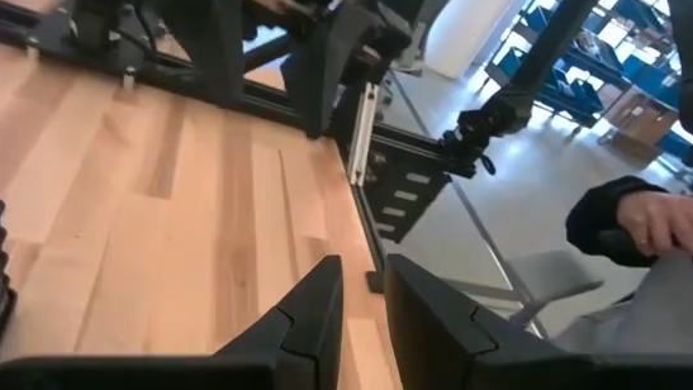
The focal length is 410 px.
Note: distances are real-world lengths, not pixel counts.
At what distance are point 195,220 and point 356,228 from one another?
195 millimetres

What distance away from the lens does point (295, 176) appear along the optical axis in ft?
1.758

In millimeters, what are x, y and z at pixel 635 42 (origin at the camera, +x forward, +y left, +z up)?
(4212, -2897, 1533)

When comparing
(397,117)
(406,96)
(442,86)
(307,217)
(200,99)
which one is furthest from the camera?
(442,86)

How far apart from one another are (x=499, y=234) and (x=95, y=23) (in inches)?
91.04

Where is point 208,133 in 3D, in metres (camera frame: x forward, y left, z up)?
(0.520, 0.178, 0.079)

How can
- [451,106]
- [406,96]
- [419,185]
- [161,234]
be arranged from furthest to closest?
[451,106], [406,96], [419,185], [161,234]

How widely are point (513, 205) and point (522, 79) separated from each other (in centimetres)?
230.4

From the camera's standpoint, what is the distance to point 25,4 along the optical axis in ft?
1.801

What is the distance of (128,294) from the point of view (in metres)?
0.314

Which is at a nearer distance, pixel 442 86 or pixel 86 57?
pixel 86 57

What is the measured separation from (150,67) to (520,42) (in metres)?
4.078

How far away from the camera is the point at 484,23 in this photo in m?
3.841

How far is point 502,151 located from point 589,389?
3735 millimetres

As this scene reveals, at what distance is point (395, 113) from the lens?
9.823 ft

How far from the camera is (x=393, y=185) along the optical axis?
72.7 centimetres

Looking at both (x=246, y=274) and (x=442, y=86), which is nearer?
(x=246, y=274)

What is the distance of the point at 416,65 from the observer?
7.646 ft

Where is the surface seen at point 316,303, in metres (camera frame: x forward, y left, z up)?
(0.075, 0.006, -0.020)

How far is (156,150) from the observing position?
1.490ft

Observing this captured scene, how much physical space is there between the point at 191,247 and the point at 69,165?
0.147m

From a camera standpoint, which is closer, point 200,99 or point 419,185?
point 200,99

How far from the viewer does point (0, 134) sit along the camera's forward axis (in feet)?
1.221
